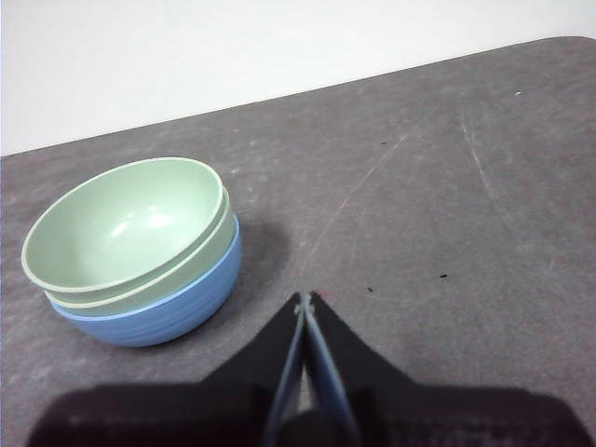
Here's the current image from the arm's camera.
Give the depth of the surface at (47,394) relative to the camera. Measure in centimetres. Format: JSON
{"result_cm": 28.5}
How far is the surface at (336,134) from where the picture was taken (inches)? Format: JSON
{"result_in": 22.1}
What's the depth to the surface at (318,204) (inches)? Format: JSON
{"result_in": 16.6}
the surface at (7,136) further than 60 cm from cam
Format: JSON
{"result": true}
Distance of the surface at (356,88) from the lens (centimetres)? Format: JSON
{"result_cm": 71.1}
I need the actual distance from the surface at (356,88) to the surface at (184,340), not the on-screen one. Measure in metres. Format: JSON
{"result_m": 0.542}
